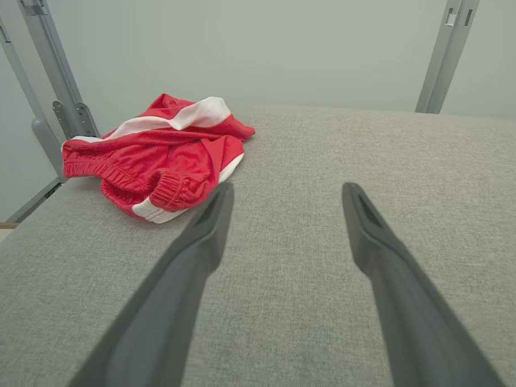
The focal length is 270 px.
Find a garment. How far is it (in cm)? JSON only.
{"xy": [170, 153], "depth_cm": 30.3}
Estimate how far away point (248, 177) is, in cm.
28.4
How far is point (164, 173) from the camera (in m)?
0.217
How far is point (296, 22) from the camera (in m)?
0.643
